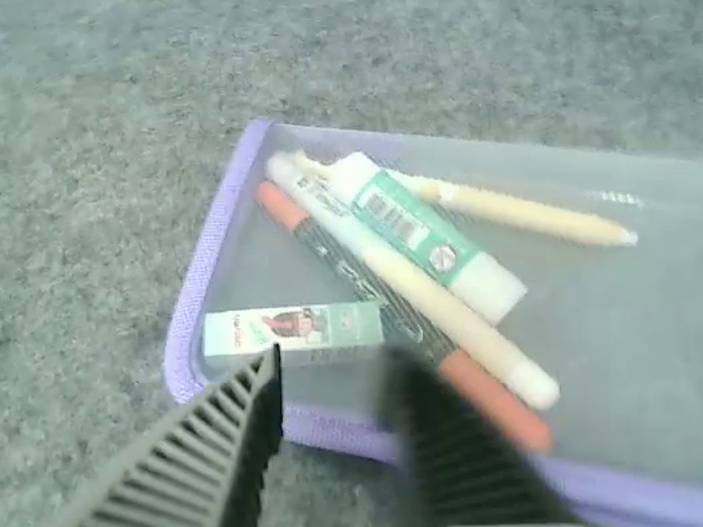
shallower of the pouch at column 654, row 332 and pixel column 383, row 520: pixel column 383, row 520
distance between the small labelled block at column 294, row 331 and the glue stick at column 420, row 234: 59 mm
further back: the cream marker at column 466, row 332 or the yellow pencil at column 519, row 212: the yellow pencil
